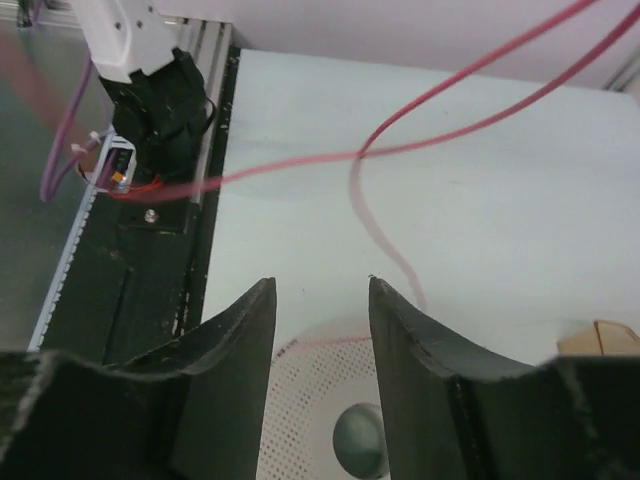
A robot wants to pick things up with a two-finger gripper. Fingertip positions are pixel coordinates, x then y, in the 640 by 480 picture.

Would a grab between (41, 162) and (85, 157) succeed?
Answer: Yes

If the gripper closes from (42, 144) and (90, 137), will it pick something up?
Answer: Yes

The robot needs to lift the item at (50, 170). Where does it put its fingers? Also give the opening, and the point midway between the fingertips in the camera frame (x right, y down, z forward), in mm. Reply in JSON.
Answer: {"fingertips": [[53, 136], [81, 170]], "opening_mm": 70, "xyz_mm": [-313, -108, 470]}

